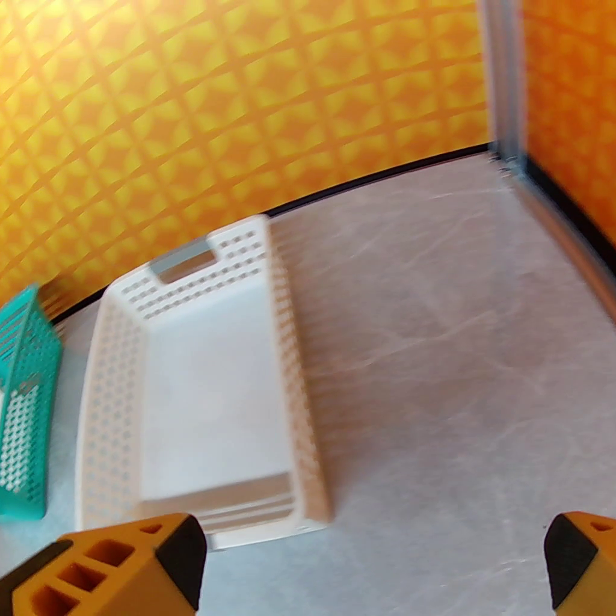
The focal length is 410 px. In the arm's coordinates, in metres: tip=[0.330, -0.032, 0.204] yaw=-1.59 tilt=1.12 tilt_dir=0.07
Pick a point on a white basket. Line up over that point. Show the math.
White basket: pixel (197, 420)
Going straight down, the gripper lands at: (420, 564)
Offset right in the picture ≈ -0.202 m
Offset up in the picture ≈ 0.127 m
Picture right, in the arm's axes = (cos(yaw), sin(yaw)) = (cos(-1.59), sin(-1.59)) = (-0.019, -1.000)
Picture up, in the arm's axes = (-sin(yaw), cos(yaw)) = (1.000, -0.019)
Move = offset right × picture right + offset up × picture up = -0.202 × (-0.019, -1.000) + 0.127 × (1.000, -0.019) = (0.131, 0.200) m
New position = tip + move = (0.330, -0.032) + (0.131, 0.200) = (0.461, 0.168) m
Distance to move = √(0.131² + 0.200²) = 0.239 m
Lined up to begin with (within 0.02 m)? 0.239 ≥ 0.02, so no
